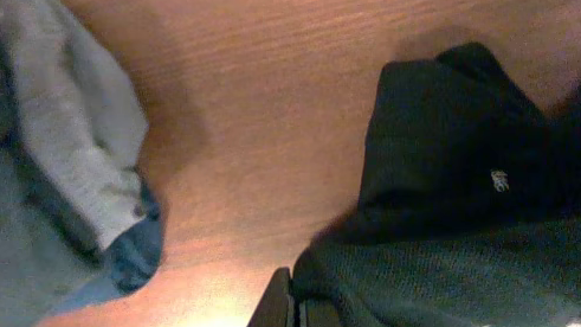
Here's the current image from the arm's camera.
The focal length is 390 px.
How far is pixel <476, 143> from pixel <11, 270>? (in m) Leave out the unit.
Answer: 0.337
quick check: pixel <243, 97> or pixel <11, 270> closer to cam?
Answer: pixel <11, 270>
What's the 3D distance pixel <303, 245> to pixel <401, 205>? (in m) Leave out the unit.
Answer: 0.095
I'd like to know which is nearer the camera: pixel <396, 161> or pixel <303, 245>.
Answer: pixel <396, 161>
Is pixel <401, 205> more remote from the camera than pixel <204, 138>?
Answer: Nope.
